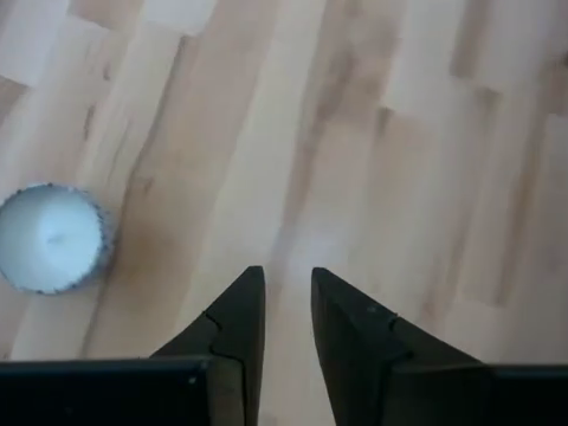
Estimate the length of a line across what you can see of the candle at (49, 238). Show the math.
Physical span ≈ 5.8 cm
Opposite edges: (32, 187), (66, 289)
Span in the image = √((66 - 32)² + (289 - 187)²) = 108 px
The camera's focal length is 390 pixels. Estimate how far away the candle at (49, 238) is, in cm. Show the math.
Distance from the camera = focal length · physical span / span in the image = 390 · 5.8 / 108 = 20.9 cm
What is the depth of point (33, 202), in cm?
20.4
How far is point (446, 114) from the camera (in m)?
0.281
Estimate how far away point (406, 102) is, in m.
0.277
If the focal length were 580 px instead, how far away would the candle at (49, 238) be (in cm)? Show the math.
Distance from the camera = focal length · physical span / span in the image = 580 · 5.8 / 108 = 31.1 cm
